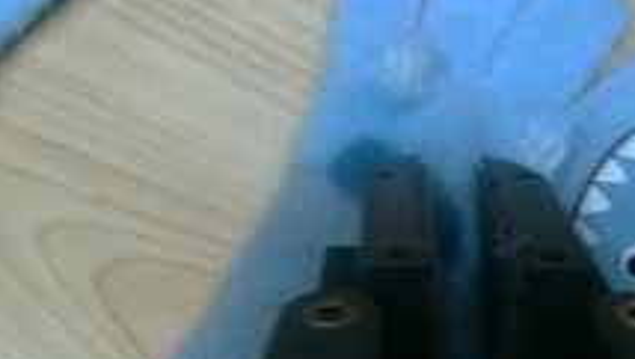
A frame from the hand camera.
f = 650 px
### Which of the spot at column 408, row 66 and the spot at column 158, row 155 is at the greater distance from the camera?
Between the spot at column 408, row 66 and the spot at column 158, row 155, the one lying at greater depth is the spot at column 158, row 155.

### Of the spot at column 191, row 271 and the spot at column 544, row 271, which sits deeper in the scene?
Comparing the spot at column 544, row 271 and the spot at column 191, row 271, the more distant object is the spot at column 191, row 271.

### Tell me how far into the scene the spot at column 161, row 93 sits, measured from the camera.
From where the picture was taken, the spot at column 161, row 93 is about 13.7 cm away.

### What is the distance between the camera and the spot at column 120, row 318?
Relative to the camera, the spot at column 120, row 318 sits at a depth of 11.6 cm.

### What is the depth value of the spot at column 66, row 241?
The spot at column 66, row 241 sits 12.4 cm from the camera.

### How much distance lies between the spot at column 66, row 241 and the spot at column 158, row 155, point to point?
The straight-line distance between the spot at column 66, row 241 and the spot at column 158, row 155 is 2.3 cm.

